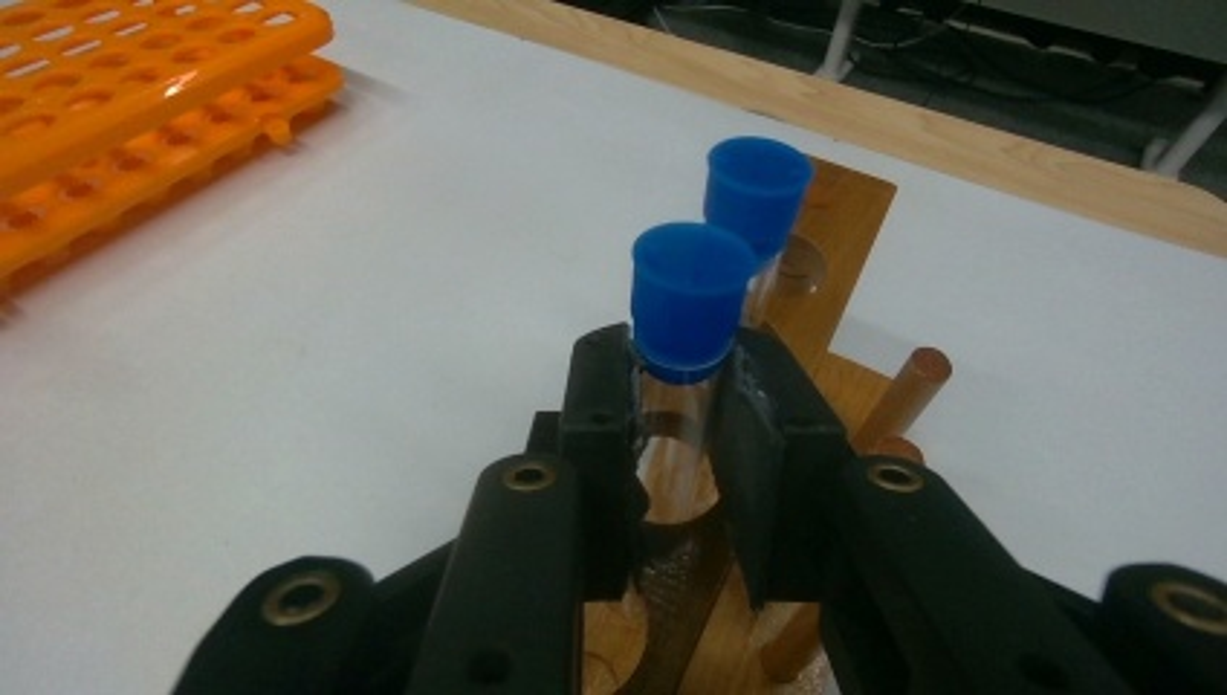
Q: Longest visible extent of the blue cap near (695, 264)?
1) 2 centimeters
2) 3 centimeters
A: 1)
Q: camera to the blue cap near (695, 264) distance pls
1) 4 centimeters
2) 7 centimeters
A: 2)
